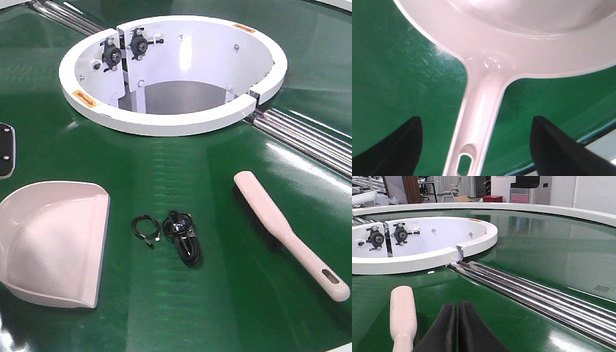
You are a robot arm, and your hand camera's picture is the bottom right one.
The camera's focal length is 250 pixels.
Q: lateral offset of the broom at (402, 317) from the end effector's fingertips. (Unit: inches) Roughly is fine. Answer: Something like 3 inches left.
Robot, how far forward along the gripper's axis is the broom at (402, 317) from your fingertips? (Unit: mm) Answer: About 201 millimeters.
